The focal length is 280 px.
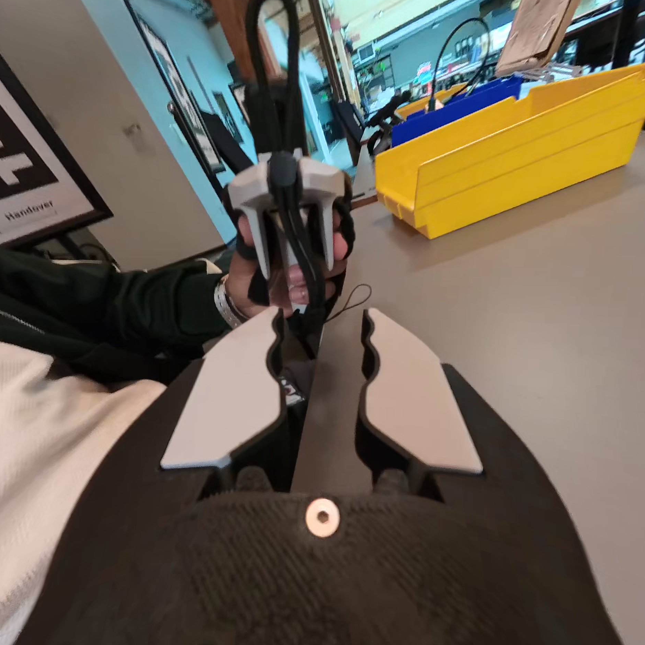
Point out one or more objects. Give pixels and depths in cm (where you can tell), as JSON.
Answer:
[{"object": "dark green sleeve", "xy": [119, 303], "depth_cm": 35.7}, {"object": "blue bin", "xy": [457, 113]}, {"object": "yellow bin", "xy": [512, 156], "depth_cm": 33.5}, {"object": "cord", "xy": [293, 64]}]

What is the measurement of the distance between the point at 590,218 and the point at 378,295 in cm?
23.9

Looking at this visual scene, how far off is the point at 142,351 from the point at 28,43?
4.721 metres

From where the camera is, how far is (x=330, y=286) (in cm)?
23.7

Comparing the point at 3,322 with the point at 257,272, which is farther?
the point at 3,322

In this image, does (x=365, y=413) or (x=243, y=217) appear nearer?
(x=365, y=413)

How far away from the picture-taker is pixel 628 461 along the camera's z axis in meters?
0.136

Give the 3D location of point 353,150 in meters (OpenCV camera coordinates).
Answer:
(0.557, -3.085, 5.002)

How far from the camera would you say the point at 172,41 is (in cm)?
383.9

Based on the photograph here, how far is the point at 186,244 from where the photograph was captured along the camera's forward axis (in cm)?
409.5

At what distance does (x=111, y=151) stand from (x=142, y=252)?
4.132 ft

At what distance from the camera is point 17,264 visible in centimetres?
31.7

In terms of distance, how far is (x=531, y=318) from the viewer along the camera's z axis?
0.226 metres

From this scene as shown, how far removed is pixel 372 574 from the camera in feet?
0.142

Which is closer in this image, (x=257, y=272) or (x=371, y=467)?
(x=371, y=467)

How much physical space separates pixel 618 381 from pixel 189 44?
6.199 m

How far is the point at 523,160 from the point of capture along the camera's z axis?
1.113 feet

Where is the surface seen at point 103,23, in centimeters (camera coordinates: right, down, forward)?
(-224.6, -306.3, 289.1)
